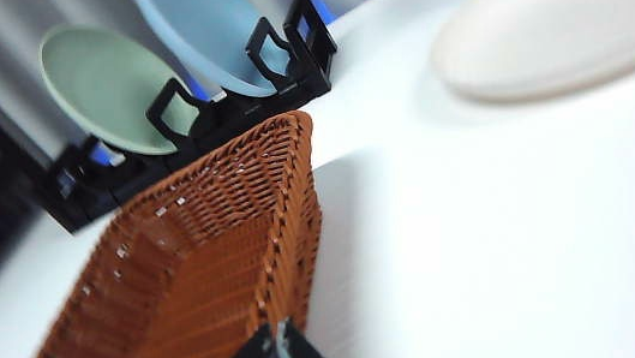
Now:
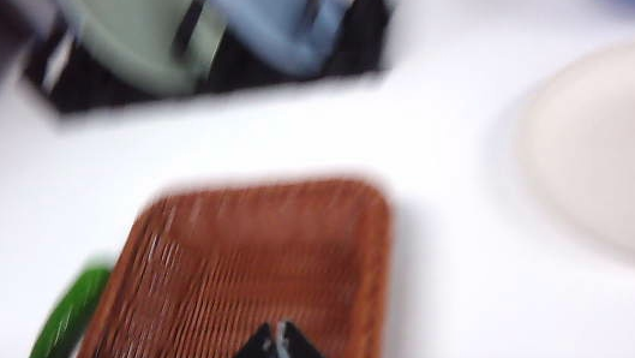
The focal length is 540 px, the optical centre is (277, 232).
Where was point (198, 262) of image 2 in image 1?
[166, 268]
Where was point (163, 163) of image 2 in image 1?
hidden
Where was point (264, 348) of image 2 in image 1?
on the gripper
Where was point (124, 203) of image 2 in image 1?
hidden
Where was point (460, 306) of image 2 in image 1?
[399, 204]
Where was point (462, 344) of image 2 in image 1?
[404, 228]
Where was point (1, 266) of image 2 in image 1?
[8, 353]
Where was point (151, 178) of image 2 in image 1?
hidden
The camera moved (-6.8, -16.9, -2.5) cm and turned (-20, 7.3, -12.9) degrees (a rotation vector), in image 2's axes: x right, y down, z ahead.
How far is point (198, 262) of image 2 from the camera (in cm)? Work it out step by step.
Same point in image 1: (166, 268)
Lens distortion: small
Without the rotation = (166, 268) rotated by (20, -7.3, 12.9) degrees = (101, 37)
Shift in y = 37 - 262 = -225 px
Pixels from centre = 37 - 232 = -195 px
Depth = (focal length * move down - pixels from centre * move ahead) / shift = (540 * (-16.9) - (-195) * (-2.5)) / (-225) = (-9126 - 487.5) / (-225) = -9613.5 / (-225) = 42.7 cm
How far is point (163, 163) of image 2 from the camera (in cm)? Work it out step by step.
Same point in image 1: hidden, so can't triangulate
Depth by eye ≈ 54.0 cm
